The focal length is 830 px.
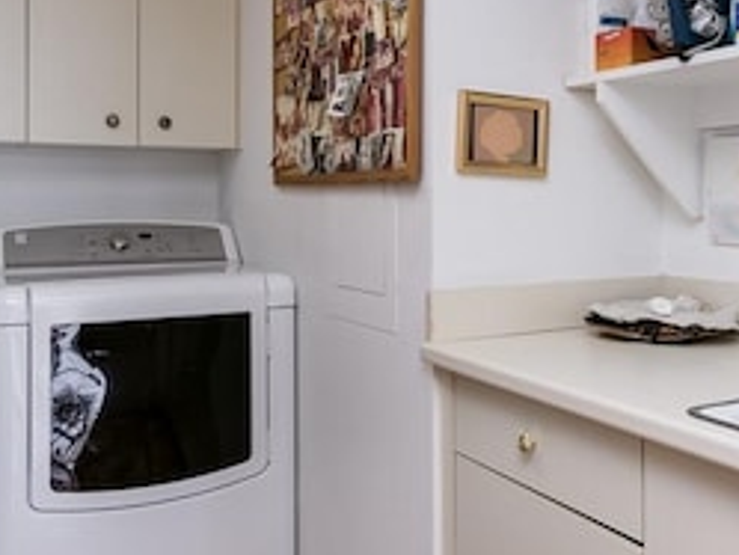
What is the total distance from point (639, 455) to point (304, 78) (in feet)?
4.51

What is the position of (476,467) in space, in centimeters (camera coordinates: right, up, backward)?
(21, -35, -159)

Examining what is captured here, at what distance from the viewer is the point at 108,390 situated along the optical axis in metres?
2.15

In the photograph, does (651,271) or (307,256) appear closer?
(651,271)

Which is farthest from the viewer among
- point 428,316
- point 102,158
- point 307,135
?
point 102,158

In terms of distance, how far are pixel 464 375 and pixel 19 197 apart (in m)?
1.86

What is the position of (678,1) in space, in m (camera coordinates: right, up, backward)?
(0.59, 0.52, -1.46)

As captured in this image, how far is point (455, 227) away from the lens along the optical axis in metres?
1.66

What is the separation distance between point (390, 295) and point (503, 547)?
0.57 meters

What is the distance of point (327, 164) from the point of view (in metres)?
2.03

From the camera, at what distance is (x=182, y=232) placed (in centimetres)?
263

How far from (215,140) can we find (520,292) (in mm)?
1371

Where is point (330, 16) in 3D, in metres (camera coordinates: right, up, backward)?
(-0.09, 0.65, -2.00)

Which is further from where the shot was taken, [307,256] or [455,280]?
[307,256]

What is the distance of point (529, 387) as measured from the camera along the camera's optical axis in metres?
1.33

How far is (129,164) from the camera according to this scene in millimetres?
2935

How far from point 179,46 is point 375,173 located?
118cm

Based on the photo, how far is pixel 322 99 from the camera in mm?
2067

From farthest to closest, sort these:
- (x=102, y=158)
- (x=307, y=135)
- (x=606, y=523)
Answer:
(x=102, y=158) > (x=307, y=135) > (x=606, y=523)

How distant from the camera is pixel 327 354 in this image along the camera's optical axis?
7.03ft

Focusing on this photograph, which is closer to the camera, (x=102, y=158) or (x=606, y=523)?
(x=606, y=523)

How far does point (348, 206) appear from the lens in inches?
78.2

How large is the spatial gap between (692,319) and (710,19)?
0.57m
